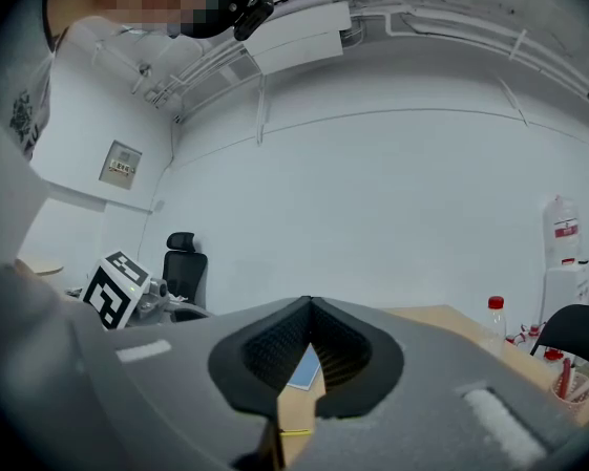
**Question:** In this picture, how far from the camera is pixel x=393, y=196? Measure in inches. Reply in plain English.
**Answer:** 31.7 inches.

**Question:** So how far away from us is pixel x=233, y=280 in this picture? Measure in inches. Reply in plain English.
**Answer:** It's 47.5 inches away.

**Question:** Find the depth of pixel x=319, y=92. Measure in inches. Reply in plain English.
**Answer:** I'd estimate 42.5 inches.

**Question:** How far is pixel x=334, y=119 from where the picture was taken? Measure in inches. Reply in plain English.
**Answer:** Estimated at 39.2 inches.

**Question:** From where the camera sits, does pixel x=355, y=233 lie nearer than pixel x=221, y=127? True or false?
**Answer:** True

